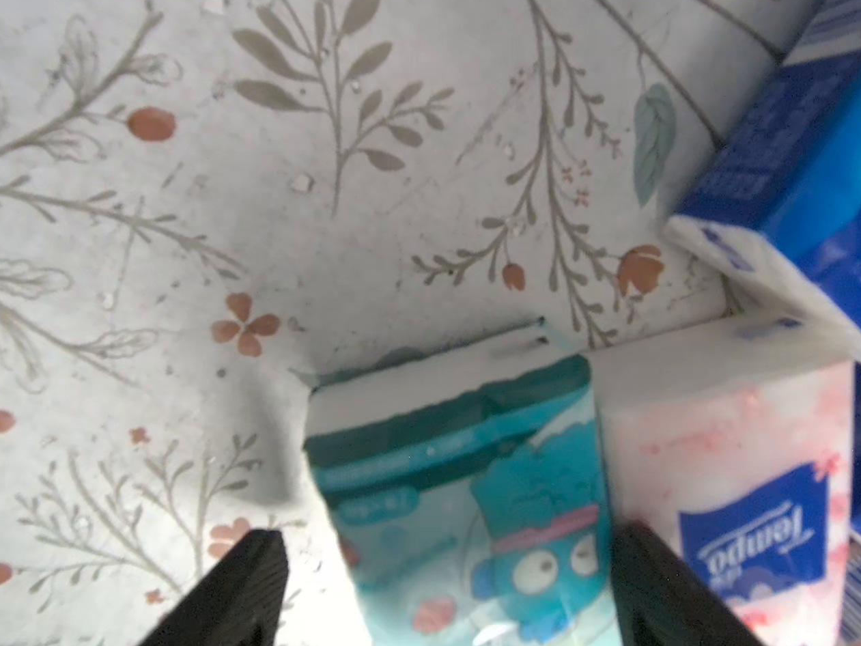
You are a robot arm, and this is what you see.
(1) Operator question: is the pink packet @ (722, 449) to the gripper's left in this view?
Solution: no
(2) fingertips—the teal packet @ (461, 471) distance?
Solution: 1.1 inches
